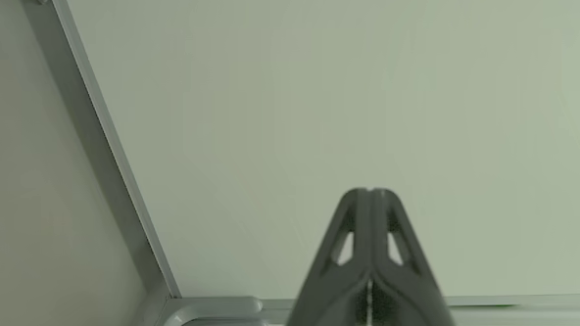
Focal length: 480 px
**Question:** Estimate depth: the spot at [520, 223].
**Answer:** 742 millimetres

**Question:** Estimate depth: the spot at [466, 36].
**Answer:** 602 millimetres

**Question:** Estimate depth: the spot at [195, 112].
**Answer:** 738 millimetres

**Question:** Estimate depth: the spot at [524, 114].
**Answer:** 641 millimetres

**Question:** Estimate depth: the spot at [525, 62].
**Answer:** 601 millimetres

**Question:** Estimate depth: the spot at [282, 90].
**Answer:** 693 millimetres

